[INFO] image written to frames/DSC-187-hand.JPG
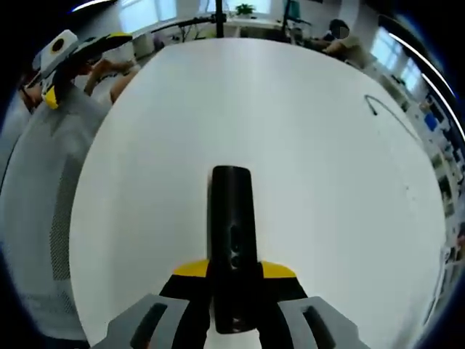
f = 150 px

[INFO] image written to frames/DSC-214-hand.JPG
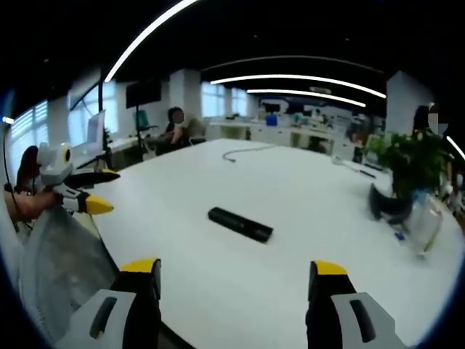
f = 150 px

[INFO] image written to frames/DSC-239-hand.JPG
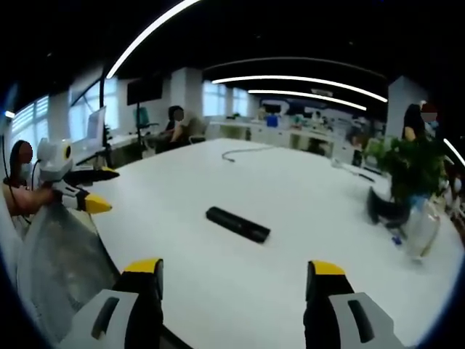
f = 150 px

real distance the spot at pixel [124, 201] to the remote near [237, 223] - 352mm
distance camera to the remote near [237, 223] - 316mm
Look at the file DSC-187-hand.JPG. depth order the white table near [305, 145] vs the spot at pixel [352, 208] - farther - The white table near [305, 145]
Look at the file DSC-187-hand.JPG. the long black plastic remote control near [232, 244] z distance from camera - 109mm
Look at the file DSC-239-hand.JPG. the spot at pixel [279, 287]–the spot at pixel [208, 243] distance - 155mm
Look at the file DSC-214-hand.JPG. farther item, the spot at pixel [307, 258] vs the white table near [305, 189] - The white table near [305, 189]
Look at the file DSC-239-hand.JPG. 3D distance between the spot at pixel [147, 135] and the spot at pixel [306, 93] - 4756mm
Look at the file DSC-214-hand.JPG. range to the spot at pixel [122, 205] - 384mm
